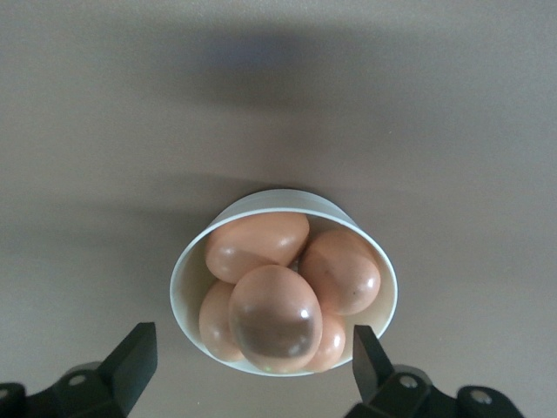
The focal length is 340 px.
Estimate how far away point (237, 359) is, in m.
0.193
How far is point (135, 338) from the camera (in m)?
0.132
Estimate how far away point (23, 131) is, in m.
0.182
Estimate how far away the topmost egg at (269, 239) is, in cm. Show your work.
True size ≈ 5.8 cm
Edges: (205, 261), (309, 226)
Size in pixels = √((309 - 205)² + (261 - 226)²) = 110 px
Depth = focal length × true size / size in pixels = 340 × 5.8 / 110 = 17.9 cm
